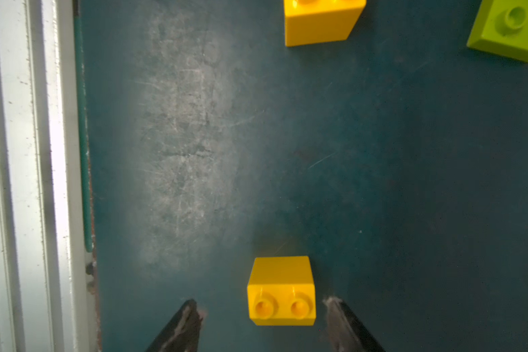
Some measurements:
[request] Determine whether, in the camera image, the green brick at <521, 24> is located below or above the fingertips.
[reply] above
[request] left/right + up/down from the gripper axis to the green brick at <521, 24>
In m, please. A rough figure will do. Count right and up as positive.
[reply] +0.11, +0.10
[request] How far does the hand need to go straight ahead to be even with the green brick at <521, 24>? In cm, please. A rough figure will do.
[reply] 6
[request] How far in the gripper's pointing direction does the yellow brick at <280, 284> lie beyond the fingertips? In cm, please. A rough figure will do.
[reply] 1
